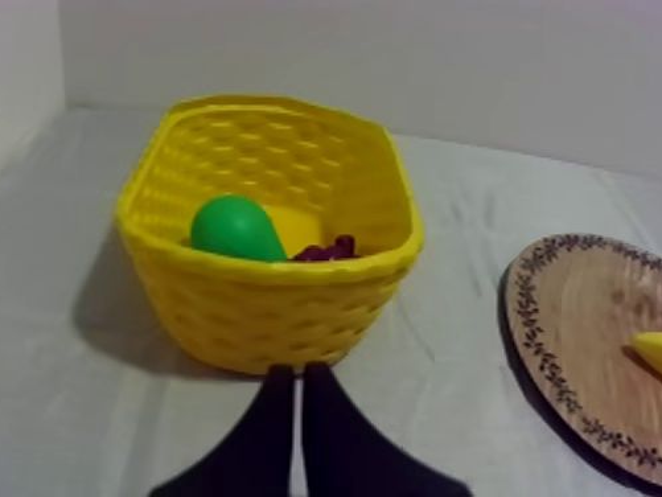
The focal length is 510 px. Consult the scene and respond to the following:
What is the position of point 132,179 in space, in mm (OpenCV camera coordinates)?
(-130, -46, 317)

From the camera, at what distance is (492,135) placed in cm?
65.7

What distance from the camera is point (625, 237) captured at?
52.8cm

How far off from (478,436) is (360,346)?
0.109 meters

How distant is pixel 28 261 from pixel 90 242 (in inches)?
2.37

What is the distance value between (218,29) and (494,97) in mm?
365

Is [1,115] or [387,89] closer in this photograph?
[1,115]

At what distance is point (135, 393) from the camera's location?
12.03 inches

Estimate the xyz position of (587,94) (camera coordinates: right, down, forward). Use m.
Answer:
(0.357, -0.210, 0.619)

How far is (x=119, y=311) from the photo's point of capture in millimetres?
362

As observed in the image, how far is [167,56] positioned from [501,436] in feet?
1.892

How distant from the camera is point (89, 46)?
0.593 m

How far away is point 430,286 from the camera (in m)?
0.426

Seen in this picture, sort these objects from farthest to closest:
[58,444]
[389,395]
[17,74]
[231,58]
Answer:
[231,58], [17,74], [389,395], [58,444]

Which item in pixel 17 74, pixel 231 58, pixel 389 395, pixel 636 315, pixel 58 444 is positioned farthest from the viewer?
pixel 231 58

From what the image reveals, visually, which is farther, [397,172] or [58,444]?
[397,172]

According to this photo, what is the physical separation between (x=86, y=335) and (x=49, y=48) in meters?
0.445

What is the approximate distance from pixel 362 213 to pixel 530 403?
0.638 feet

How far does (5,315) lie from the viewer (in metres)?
0.338

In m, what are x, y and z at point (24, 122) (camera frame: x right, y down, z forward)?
(-0.374, -0.158, 0.534)

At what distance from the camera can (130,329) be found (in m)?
0.349

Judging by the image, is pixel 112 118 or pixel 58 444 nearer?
pixel 58 444

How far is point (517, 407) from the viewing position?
329mm
